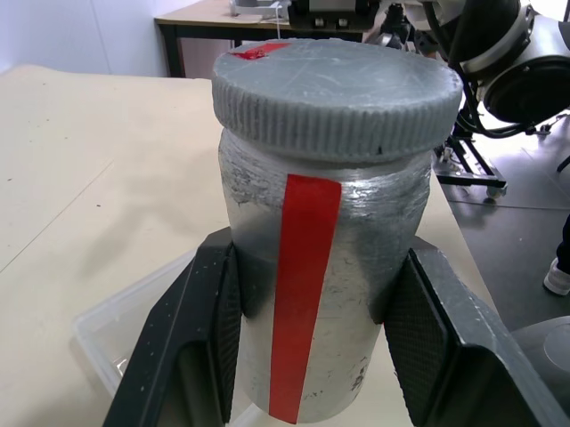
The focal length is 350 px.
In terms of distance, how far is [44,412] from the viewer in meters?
0.211

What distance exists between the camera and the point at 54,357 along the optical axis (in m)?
0.239

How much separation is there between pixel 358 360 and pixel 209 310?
0.160 ft

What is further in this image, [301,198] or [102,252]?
[102,252]

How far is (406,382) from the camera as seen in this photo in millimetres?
74

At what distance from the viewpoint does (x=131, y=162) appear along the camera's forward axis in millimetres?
465

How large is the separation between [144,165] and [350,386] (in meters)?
0.429

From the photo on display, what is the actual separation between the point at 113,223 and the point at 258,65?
0.347 meters

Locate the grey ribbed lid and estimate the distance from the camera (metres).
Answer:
[337,84], 0.061 metres

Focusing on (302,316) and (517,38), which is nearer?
(302,316)

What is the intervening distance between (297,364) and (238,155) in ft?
0.174

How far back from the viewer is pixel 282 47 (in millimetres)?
80

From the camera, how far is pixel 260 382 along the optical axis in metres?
0.096

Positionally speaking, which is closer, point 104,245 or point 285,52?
point 285,52

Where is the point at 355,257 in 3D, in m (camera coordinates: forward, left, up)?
(0.066, -0.013, -0.008)

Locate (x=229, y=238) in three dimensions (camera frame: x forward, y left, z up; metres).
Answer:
(0.081, 0.013, -0.006)

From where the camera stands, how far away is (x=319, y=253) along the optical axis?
65 millimetres

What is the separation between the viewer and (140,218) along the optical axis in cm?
37.2
